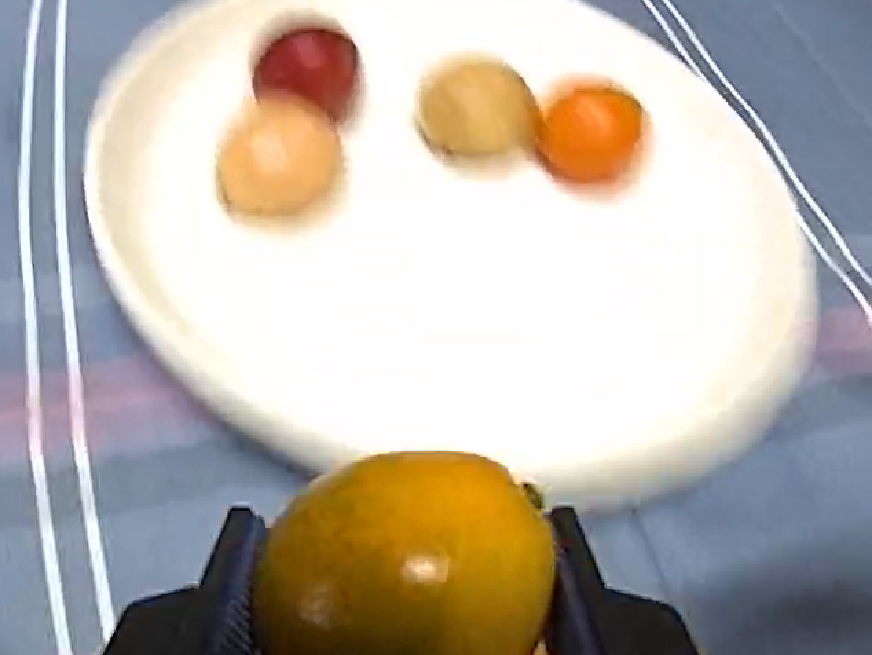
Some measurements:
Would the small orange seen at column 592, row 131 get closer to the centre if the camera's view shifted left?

No

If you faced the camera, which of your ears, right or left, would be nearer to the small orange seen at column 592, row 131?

Left

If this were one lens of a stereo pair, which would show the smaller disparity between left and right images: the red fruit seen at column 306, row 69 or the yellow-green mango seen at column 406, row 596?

The red fruit

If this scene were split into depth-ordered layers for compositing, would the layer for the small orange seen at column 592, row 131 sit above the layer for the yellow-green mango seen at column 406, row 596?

No

